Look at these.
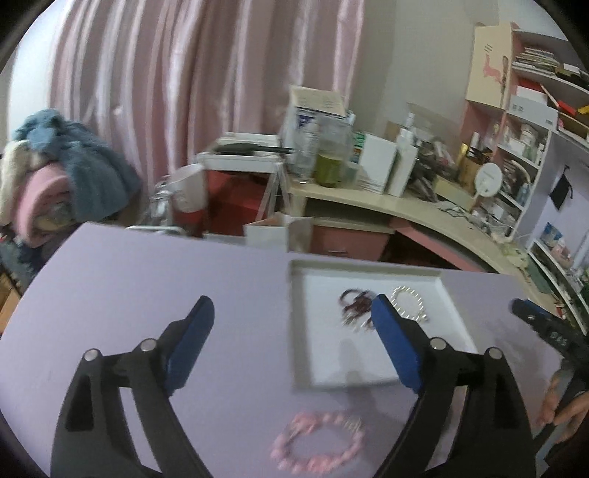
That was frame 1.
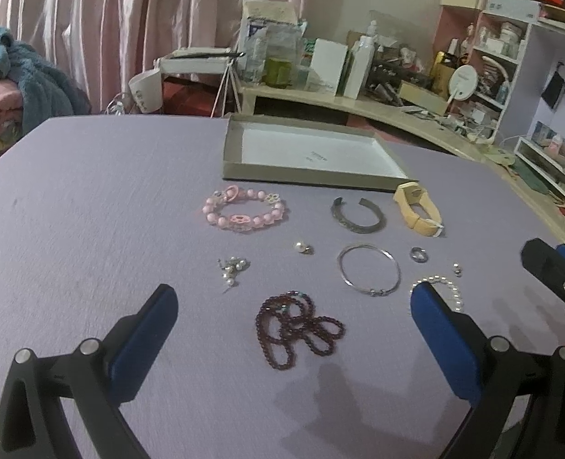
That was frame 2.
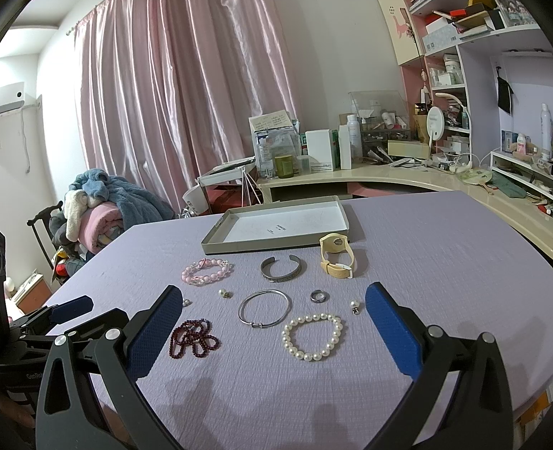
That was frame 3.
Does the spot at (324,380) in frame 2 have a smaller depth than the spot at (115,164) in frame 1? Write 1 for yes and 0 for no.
1
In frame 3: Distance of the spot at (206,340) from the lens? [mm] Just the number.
247
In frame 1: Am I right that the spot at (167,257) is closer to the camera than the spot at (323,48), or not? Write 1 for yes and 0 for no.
1
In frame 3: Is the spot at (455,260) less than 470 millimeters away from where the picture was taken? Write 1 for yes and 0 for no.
1
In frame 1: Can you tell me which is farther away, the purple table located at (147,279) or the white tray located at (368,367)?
purple table
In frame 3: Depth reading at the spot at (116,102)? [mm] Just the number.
1081
